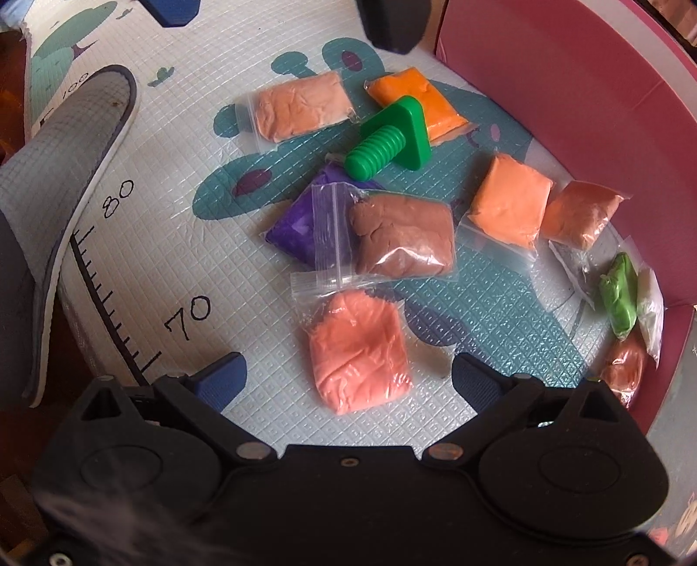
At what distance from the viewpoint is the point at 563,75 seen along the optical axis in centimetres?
13.1

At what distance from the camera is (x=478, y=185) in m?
0.177

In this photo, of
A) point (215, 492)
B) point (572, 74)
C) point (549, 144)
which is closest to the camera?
point (215, 492)

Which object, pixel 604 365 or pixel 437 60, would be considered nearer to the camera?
pixel 604 365

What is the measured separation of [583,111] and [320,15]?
0.222 meters

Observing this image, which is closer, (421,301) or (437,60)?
(421,301)

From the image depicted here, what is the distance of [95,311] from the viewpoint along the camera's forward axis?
0.151 m

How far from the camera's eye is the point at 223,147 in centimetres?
17.6

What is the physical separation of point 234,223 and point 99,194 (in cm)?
11.2

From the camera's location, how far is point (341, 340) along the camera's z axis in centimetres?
14.4

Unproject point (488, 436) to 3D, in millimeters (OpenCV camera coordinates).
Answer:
(30, 34, 61)

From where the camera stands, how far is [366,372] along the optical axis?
0.141 meters

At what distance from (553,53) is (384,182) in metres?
0.135

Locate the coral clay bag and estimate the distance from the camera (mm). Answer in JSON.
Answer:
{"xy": [356, 352], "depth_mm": 142}

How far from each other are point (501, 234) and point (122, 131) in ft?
0.834

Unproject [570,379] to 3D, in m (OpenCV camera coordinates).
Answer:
(0.131, 0.059, 0.155)

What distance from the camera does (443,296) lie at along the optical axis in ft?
0.532

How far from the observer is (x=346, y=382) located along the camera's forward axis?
14.1 cm
